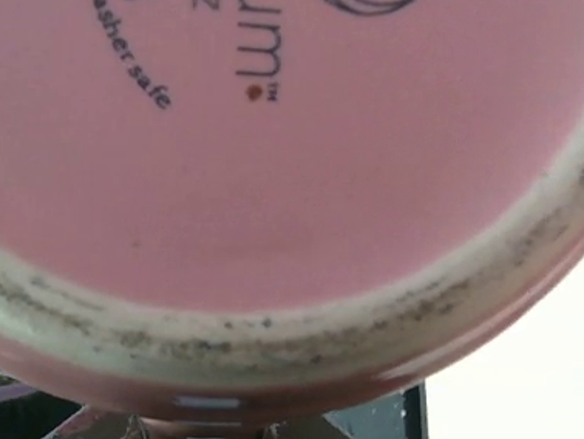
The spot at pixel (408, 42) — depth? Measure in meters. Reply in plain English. The estimated depth of the spot at pixel (408, 42) from the camera is 0.076 m.
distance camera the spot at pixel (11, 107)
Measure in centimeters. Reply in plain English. From the viewpoint of this photo, the spot at pixel (11, 107) is 6.8 cm away.
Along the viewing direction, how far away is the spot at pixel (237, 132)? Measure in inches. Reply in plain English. From the viewpoint of this photo, the spot at pixel (237, 132) is 2.8 in away.
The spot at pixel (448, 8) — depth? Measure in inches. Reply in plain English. In this image, the depth of the spot at pixel (448, 8) is roughly 3.0 in.
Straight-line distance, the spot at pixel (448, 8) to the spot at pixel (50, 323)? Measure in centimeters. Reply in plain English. The segment joining the spot at pixel (448, 8) and the spot at pixel (50, 323) has a length of 6.0 cm.
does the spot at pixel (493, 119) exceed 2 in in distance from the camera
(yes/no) Yes.
